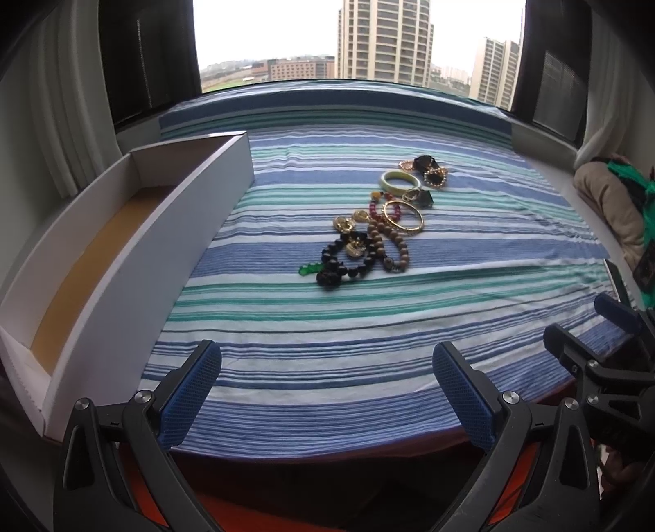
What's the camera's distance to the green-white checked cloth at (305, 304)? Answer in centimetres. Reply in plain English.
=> No green-white checked cloth in view, so I can't say.
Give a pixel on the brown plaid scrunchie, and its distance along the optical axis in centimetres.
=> There isn't a brown plaid scrunchie in this view.
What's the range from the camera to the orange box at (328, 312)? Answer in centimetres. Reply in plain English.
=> There isn't an orange box in this view.
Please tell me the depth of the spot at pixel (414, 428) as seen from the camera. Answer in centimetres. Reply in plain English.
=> Approximately 17.5 centimetres.
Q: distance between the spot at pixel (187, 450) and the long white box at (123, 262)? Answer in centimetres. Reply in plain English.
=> It comes to 17.5 centimetres.
